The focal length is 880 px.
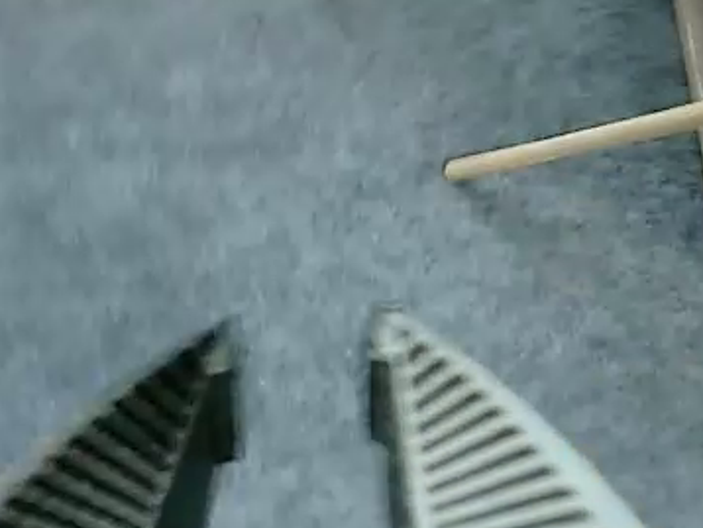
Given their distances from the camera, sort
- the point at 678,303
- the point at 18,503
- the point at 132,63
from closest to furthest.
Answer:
the point at 18,503 < the point at 678,303 < the point at 132,63

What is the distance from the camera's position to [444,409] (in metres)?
0.109

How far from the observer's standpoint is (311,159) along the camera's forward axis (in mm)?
265

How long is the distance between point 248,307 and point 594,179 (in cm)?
10.1

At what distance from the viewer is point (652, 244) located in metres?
0.236

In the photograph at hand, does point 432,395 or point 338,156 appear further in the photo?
point 338,156

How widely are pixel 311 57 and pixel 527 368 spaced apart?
0.385 feet

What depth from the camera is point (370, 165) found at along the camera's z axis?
0.260 m

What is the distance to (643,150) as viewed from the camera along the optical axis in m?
0.245

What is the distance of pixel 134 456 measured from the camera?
0.332 feet

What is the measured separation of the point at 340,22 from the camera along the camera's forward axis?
280 mm

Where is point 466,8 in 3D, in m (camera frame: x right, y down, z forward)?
(0.035, -0.078, 0.272)

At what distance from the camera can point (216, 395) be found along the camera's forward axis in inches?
4.77

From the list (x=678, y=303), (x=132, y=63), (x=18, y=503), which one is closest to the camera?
(x=18, y=503)

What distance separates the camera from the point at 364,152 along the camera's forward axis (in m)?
0.262

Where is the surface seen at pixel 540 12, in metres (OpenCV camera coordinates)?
(0.056, -0.075, 0.266)

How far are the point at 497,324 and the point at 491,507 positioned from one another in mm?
145

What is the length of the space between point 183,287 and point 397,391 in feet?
0.516

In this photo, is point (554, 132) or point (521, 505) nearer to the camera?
point (521, 505)

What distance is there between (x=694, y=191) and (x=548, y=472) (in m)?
0.162

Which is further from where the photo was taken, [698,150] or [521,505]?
[698,150]

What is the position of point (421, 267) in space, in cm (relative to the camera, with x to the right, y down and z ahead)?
(1.9, 0.1, 24.6)

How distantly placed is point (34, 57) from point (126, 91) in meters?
0.042
